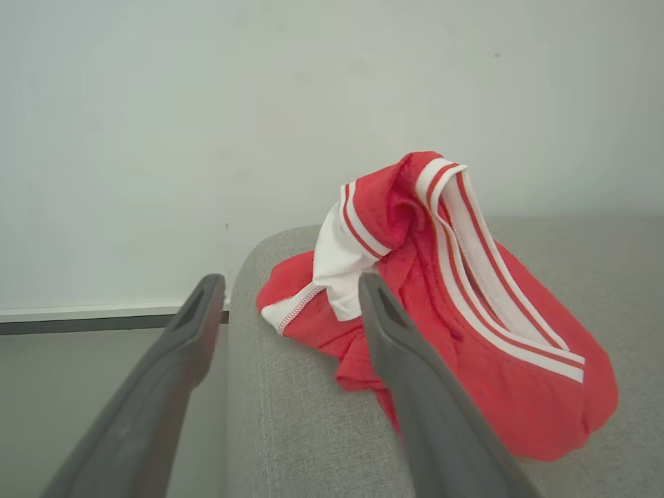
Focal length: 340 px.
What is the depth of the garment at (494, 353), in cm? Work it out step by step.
Real span ≈ 21.7 cm
Opposite edges: (329, 212), (589, 435)
Span in pixels = sqrt((589 - 329)^2 + (435 - 212)^2) = 343 px
Distance from the camera = focal length * real span / span in pixels = 340 * 21.7 / 343 = 21.5 cm
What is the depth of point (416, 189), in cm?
20.4
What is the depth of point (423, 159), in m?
0.203
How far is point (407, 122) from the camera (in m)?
0.506
